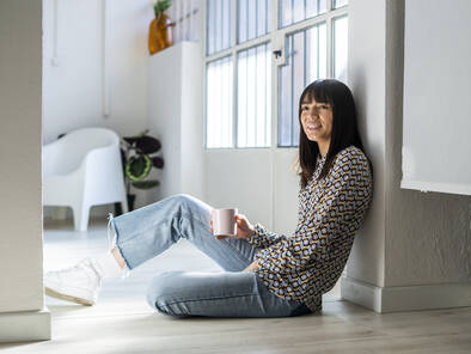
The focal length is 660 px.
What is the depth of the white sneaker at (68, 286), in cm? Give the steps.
Edge pixels: (43, 283), (100, 283)
Real size across the view ≈ 19.7 cm
Apparent size = 100 - 43 = 57 px
Distance from the camera = focal length · real size / apparent size = 660 · 19.7 / 57 = 228.1 cm
